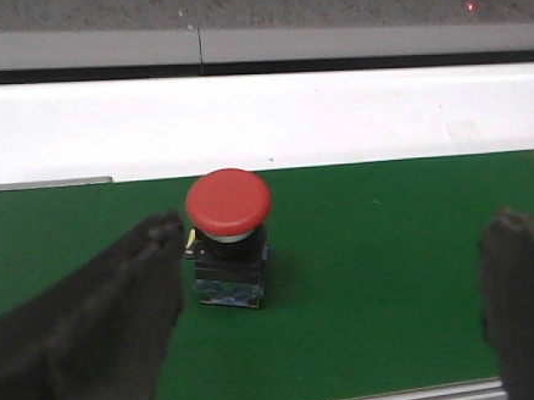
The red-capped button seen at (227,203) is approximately 3.8 cm in width.
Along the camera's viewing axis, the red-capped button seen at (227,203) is 27.0 cm out.
